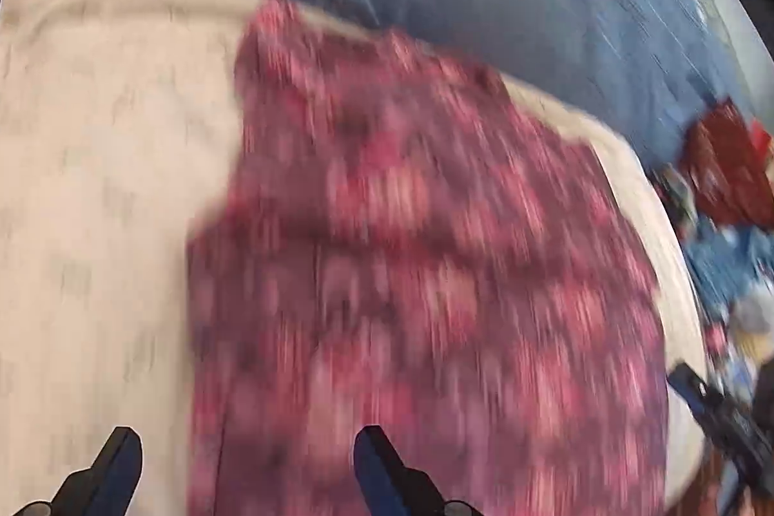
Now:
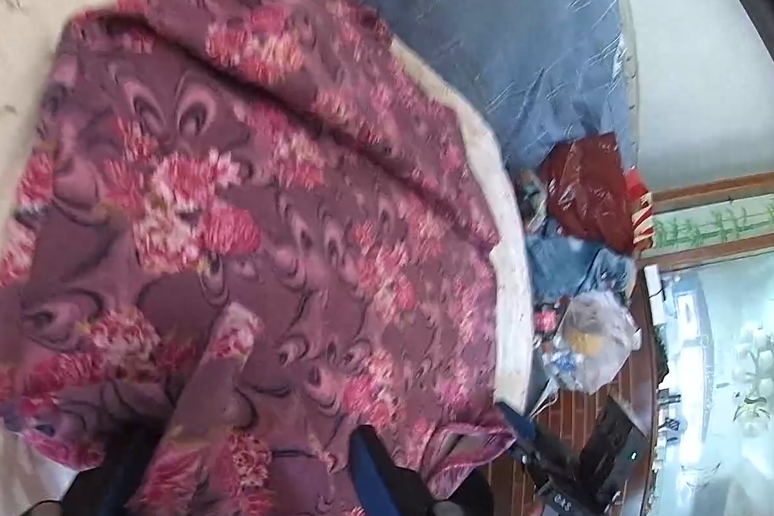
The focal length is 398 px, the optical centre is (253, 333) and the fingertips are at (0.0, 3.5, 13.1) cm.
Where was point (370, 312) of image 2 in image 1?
[533, 438]
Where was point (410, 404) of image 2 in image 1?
[579, 505]
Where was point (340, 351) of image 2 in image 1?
[504, 491]
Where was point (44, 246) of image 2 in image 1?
[225, 486]
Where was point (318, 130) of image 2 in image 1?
[463, 261]
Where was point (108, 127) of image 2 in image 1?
[258, 353]
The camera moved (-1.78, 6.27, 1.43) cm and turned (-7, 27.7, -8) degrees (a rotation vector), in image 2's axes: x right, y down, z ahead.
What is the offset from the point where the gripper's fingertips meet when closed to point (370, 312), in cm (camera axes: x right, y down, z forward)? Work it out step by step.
Same point in image 1: (533, 438)
Lens distortion: too large to triangulate
Depth by eye ≈ 22.9 cm
Right of the camera ≈ 6.9 cm
Down from the camera ≈ -1.3 cm
Offset = (right, down, depth) - fingertips = (6.9, -1.3, 22.9) - (0.0, 3.5, 13.1) = (6.9, -4.8, 9.8) cm
Between the fingers? no
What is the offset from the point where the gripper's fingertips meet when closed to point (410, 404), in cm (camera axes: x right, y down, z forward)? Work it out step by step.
Same point in image 1: (579, 505)
Lens distortion: too large to triangulate
Depth by eye ≈ 25.6 cm
Right of the camera ≈ 10.8 cm
Down from the camera ≈ 4.9 cm
Offset = (right, down, depth) - fingertips = (10.8, 4.9, 25.6) - (0.0, 3.5, 13.1) = (10.8, 1.4, 12.5) cm
Between the fingers? no
